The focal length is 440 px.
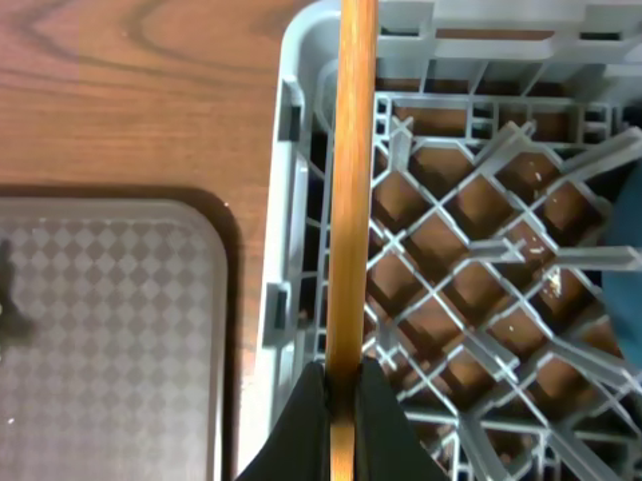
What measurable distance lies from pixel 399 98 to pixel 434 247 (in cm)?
9.9

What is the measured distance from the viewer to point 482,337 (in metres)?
0.238

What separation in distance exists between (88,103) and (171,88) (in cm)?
6.7

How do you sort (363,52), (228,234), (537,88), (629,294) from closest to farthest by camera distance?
(363,52) → (629,294) → (537,88) → (228,234)

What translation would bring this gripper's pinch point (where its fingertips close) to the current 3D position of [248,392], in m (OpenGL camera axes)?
(-0.052, -0.070, -0.205)

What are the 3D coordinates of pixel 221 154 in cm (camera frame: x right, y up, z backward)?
(-7.1, 6.2, -31.3)

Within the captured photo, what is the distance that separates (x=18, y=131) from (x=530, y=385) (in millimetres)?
411

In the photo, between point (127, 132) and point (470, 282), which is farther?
point (127, 132)

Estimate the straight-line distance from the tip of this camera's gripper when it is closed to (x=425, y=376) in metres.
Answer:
0.185

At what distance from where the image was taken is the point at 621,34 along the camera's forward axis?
0.648 ft

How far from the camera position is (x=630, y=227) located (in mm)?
209

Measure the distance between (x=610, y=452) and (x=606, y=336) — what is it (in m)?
0.070

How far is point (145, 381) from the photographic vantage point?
0.308 metres

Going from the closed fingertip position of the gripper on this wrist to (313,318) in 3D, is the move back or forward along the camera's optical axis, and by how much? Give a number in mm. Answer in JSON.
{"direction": "forward", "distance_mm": 183}

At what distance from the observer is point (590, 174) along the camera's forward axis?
0.239 meters

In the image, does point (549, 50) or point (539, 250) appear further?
point (539, 250)

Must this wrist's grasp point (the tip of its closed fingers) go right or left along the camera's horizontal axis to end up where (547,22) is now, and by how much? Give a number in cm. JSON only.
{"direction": "right", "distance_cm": 10.1}

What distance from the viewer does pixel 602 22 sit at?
0.629ft

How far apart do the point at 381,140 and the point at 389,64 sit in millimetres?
47

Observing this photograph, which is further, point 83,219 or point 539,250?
point 83,219

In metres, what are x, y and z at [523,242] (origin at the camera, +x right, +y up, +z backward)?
(0.127, -0.001, -0.268)

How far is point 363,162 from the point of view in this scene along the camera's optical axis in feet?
0.281

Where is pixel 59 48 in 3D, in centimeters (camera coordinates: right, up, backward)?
(-20.1, 14.8, -33.5)

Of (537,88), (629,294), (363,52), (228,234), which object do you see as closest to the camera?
(363,52)

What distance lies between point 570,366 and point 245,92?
0.284 meters

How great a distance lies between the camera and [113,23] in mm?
330

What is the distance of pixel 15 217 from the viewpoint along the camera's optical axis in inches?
12.93
